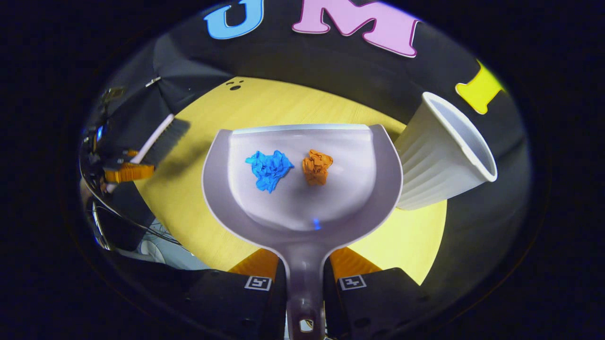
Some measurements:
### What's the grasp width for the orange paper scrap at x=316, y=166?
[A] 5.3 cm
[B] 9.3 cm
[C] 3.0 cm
C

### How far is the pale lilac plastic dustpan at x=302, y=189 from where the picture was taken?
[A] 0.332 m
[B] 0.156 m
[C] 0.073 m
B

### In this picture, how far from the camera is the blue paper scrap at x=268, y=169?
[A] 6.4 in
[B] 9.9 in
A

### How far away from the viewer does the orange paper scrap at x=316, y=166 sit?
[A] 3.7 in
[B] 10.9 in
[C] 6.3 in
C

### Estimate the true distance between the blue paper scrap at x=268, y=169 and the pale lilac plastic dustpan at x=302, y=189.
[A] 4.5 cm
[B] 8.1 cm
A

